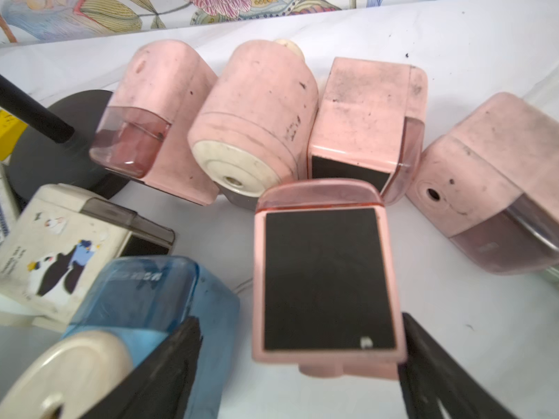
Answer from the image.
Input: In this image, which is closer: the surface at column 272, row 183 or the surface at column 24, row 128?
Output: surface at column 272, row 183
Input: From the camera's point of view, is the surface at column 522, row 295 more than 0.09 m away? (yes/no)
Output: Yes.
Input: Compared with the surface at column 460, row 136, is the surface at column 442, row 42 closer to the camera? (yes/no)
Output: No.
Input: Using depth, how far is the surface at column 311, row 25 from the surface at column 460, row 136? [metres] Digits only.
Output: 0.197
Input: Compute the depth of the surface at column 535, row 93 in camera coordinates. [metres] Digits only.
Output: 0.170
Input: Report the depth value at the surface at column 311, row 25. [metres] Digits only.
Output: 0.235
Input: How far does the surface at column 24, row 128 sit from the surface at column 442, row 42? [metres] Digits only.
Output: 0.387
